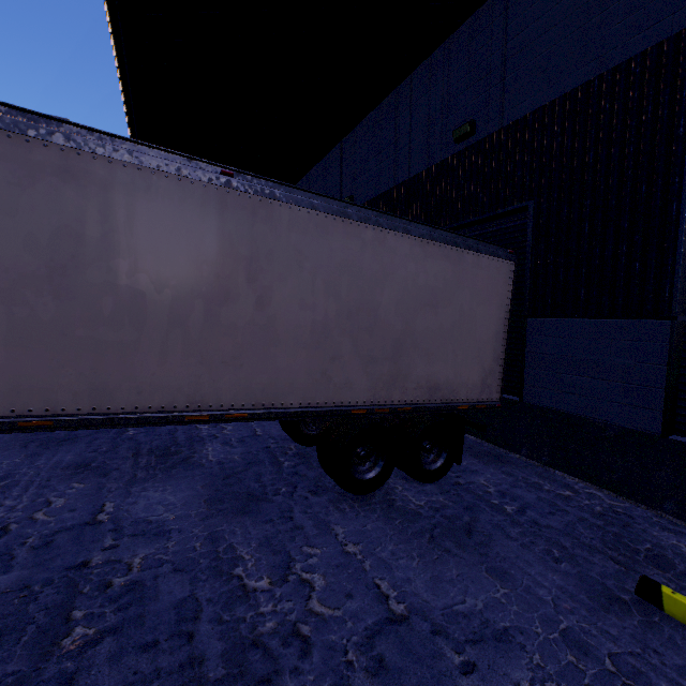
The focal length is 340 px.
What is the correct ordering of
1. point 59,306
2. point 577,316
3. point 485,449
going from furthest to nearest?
point 485,449 → point 577,316 → point 59,306

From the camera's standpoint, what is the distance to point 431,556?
12.4 ft

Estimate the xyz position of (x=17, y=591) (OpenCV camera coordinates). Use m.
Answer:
(-2.82, 2.15, 2.97)

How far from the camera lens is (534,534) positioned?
4344mm

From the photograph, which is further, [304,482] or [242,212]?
[304,482]

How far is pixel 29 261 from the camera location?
307 cm

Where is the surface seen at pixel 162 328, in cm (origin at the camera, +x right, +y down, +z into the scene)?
(-190, -15, 360)

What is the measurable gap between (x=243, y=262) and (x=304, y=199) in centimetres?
109

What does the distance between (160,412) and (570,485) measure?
6.49 m

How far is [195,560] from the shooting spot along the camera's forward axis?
3.49m

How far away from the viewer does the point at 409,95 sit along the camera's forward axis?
339 inches

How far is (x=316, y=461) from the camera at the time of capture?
20.2 ft

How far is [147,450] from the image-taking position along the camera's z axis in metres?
6.15

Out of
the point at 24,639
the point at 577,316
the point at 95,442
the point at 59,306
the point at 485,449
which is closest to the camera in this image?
the point at 24,639

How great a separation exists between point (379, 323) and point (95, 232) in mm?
3381

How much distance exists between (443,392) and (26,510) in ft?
18.8

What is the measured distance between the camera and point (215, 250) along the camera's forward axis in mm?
3785

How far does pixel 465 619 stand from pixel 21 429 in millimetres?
4311

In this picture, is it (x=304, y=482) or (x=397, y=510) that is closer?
(x=397, y=510)

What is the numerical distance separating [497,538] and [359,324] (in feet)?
10.4

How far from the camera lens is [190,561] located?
3473 mm

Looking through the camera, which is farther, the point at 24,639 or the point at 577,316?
the point at 577,316

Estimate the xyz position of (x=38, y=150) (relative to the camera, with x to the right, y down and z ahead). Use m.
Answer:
(-2.71, -1.71, 3.04)
